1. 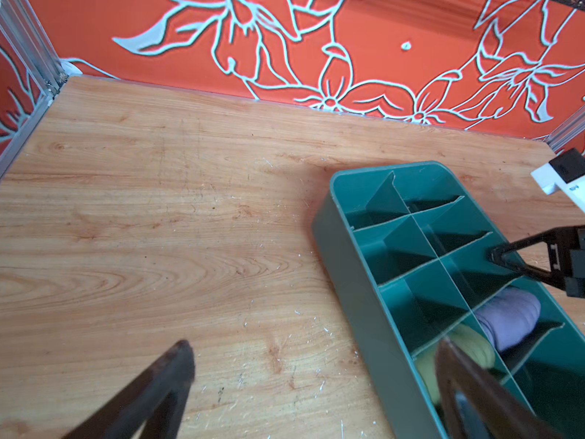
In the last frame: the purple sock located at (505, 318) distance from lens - 26.4 cm
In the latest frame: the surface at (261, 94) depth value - 51.5 cm
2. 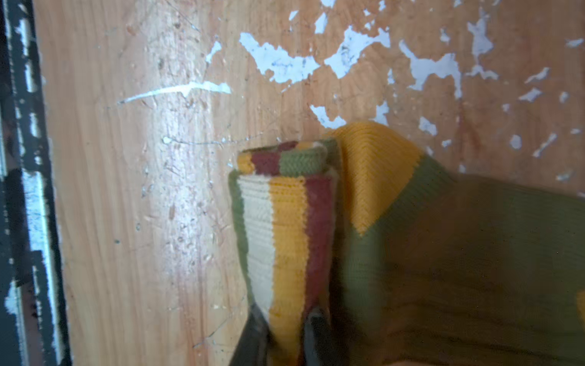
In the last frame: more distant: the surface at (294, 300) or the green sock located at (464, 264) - The green sock located at (464, 264)
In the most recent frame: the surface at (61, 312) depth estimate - 13.5 cm
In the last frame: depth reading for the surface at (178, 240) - 12.7 cm
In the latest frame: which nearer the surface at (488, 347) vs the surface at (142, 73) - The surface at (142, 73)
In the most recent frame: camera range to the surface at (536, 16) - 12.0 cm
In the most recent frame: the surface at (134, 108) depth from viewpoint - 11.9 cm
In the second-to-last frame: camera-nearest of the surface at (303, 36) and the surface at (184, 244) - The surface at (184, 244)
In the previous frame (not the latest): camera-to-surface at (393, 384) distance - 22.7 cm
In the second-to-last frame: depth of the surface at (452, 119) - 58.8 cm
